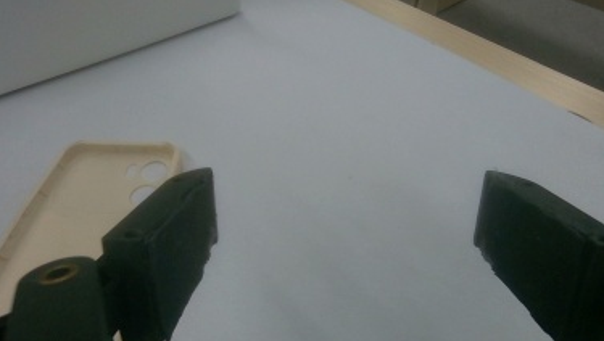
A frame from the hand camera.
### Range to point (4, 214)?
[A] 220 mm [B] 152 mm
A

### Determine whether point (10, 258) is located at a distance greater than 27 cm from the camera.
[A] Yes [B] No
B

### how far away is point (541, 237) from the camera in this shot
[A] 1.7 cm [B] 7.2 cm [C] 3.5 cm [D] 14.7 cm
B

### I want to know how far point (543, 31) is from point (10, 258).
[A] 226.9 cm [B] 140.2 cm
A

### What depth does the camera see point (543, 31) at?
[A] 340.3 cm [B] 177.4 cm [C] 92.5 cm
B

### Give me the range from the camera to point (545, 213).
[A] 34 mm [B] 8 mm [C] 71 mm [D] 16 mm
C

